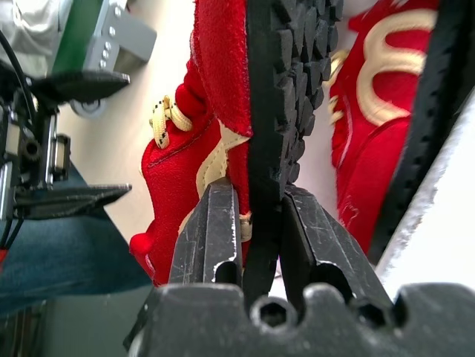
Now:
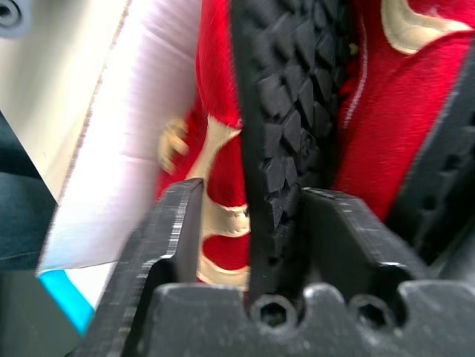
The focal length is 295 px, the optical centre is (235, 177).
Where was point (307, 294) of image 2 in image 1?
on the gripper
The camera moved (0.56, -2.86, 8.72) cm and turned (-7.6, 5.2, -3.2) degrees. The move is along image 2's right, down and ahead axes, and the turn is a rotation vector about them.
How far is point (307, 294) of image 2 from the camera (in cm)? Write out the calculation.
Match in image 1: it moves with the camera, so can't triangulate
Depth ≈ 5.6 cm
